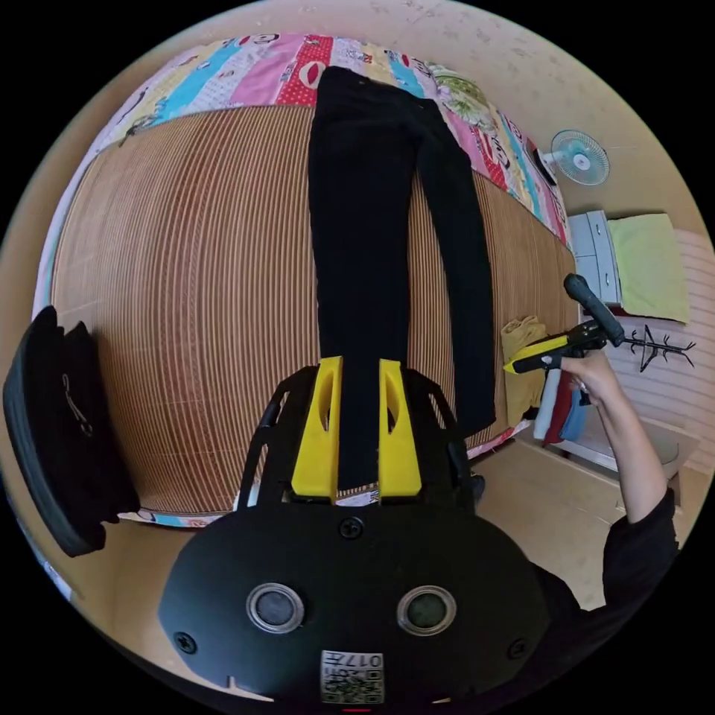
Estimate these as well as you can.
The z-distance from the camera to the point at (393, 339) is 40.6 cm.
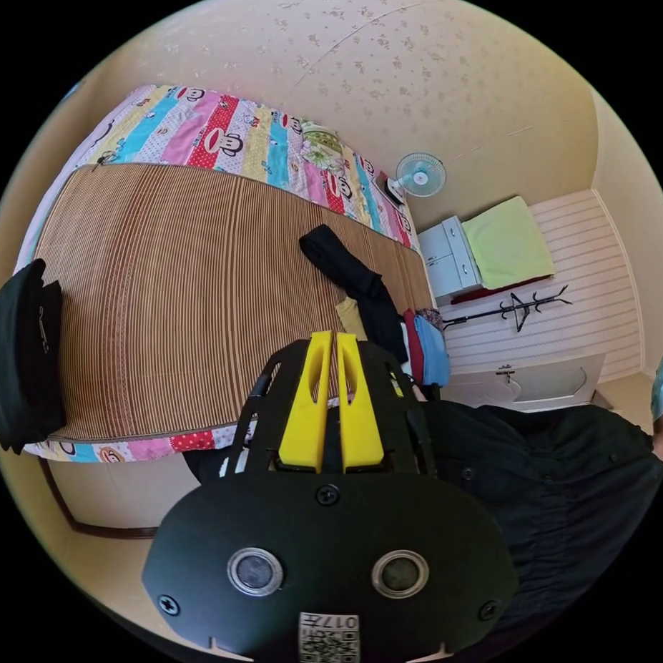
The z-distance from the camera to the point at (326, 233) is 75.6 cm.
